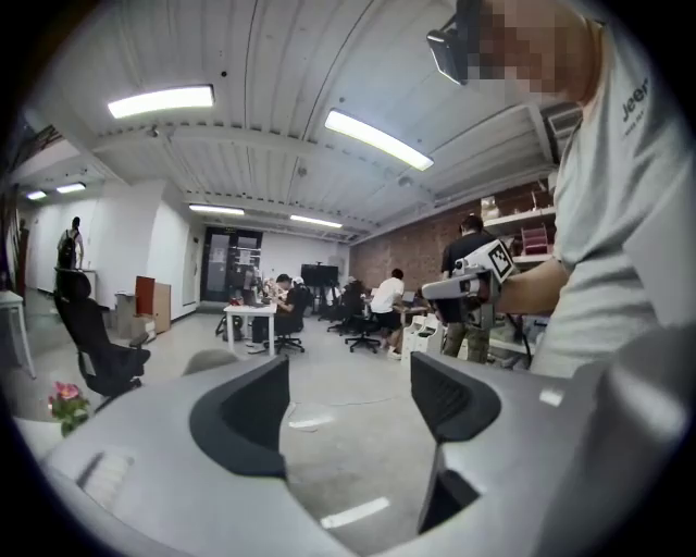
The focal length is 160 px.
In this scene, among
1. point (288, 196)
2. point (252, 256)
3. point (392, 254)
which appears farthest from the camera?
point (252, 256)

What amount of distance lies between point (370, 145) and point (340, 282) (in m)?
4.355

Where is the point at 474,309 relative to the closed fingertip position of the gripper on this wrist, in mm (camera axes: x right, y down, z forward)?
(210, 10, 143)

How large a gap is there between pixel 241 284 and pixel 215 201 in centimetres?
244.3

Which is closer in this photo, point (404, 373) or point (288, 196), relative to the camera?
point (404, 373)

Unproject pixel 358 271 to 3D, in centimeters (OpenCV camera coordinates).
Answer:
(16.4, -9.6, 526.6)

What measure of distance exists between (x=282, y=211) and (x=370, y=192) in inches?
80.50

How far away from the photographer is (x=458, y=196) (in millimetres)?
2314

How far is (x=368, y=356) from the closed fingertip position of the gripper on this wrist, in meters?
2.624

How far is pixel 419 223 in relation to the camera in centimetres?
316.7

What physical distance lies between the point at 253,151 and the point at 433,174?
2.699 m

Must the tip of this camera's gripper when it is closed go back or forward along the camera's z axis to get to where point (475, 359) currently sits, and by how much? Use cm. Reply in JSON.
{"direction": "forward", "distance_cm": 81.8}

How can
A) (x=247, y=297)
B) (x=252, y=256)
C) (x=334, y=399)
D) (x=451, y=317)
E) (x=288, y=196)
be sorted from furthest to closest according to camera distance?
1. (x=252, y=256)
2. (x=288, y=196)
3. (x=247, y=297)
4. (x=334, y=399)
5. (x=451, y=317)

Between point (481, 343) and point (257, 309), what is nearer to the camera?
point (481, 343)

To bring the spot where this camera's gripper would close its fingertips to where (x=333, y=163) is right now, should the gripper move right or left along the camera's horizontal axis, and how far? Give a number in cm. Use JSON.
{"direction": "left", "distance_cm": 26.6}

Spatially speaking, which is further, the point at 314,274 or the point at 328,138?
the point at 314,274

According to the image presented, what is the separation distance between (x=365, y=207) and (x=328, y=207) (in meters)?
0.869

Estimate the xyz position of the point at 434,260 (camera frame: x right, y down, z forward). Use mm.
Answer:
(1479, -252, 2807)

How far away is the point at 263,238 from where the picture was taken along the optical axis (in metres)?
4.635

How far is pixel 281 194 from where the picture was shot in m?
3.059

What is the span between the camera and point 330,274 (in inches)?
214.58

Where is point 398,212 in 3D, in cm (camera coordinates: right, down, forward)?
(109.3, -149.3, 375.0)

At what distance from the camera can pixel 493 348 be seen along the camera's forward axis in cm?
130.1

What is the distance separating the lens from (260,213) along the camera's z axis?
3789 mm

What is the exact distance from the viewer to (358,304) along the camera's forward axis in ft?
9.503

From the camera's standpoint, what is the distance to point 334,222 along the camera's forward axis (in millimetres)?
3663

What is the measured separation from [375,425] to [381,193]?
339.7cm
